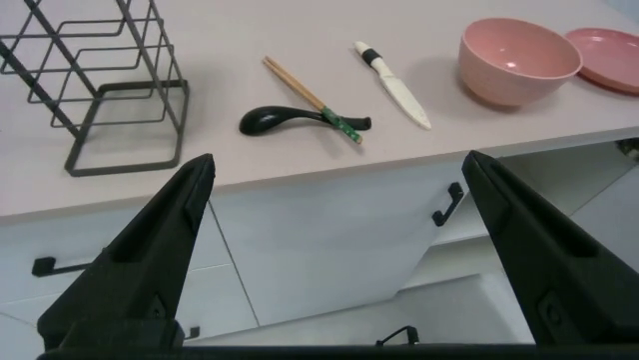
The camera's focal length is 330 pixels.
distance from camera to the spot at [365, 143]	40.2 cm
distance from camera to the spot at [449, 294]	107.1 cm
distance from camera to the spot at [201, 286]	60.3 cm
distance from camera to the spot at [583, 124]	44.5 cm
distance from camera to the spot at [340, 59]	52.6 cm
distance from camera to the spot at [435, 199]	52.0 cm
